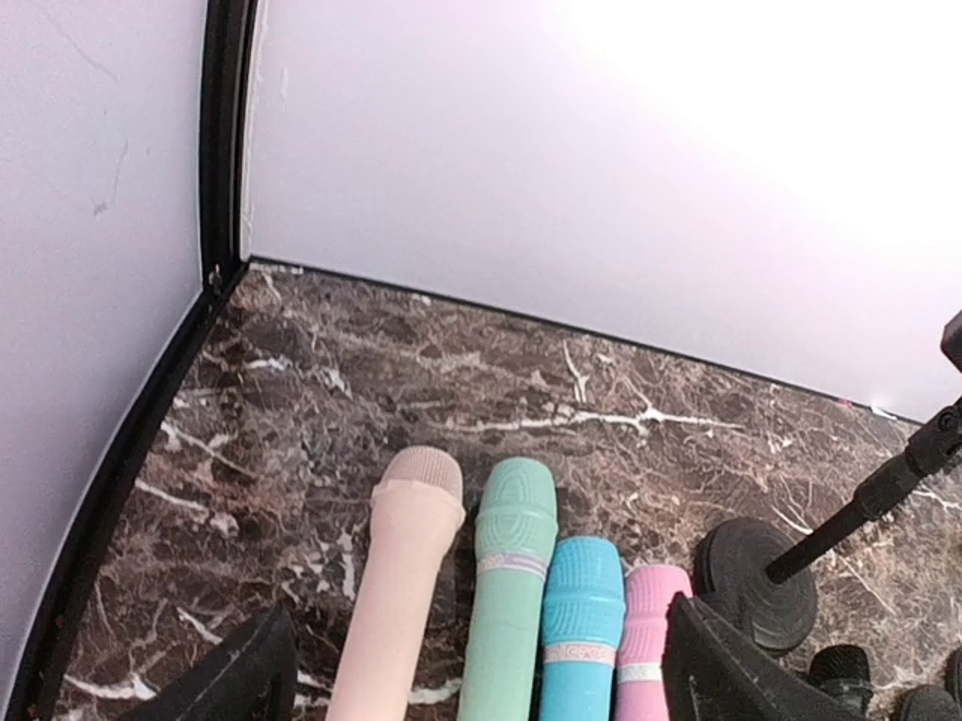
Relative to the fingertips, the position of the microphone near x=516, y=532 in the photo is higher.
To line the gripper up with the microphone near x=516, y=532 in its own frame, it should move 0.8 in to the right and 3.7 in down.
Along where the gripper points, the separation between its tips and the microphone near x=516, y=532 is 5.2 in.
